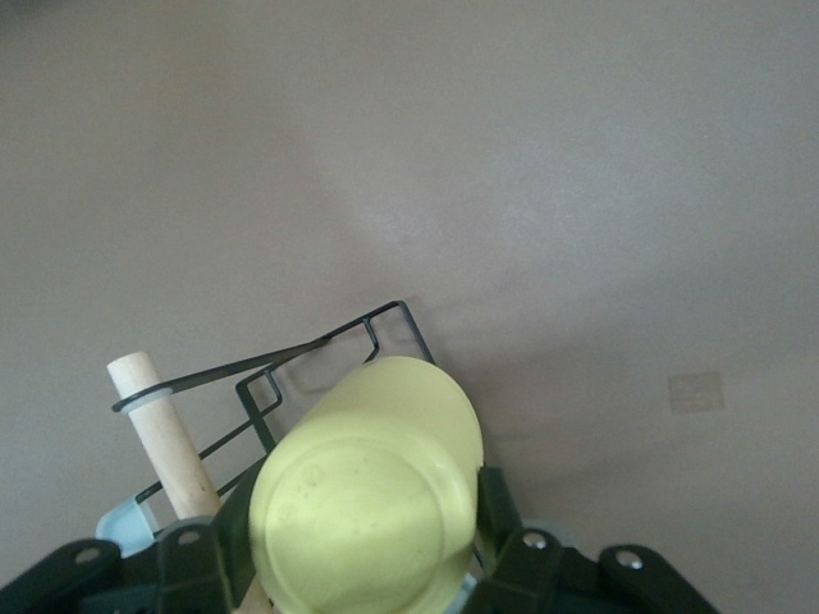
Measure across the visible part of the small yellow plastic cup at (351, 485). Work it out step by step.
Real size ≈ 5.8 cm
Endpoints: (255, 485), (476, 485)
Size in the image = 476 − 255 = 221 px
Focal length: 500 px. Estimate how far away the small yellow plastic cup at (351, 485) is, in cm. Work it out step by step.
Depth = focal length × real size / size in the image = 500 × 5.8 / 221 = 13.1 cm
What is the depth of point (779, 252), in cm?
28.4
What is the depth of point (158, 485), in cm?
21.7
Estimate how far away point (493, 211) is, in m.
0.313
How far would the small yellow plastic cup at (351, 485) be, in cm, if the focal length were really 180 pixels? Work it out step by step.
Depth = focal length × real size / size in the image = 180 × 5.8 / 221 = 4.7 cm
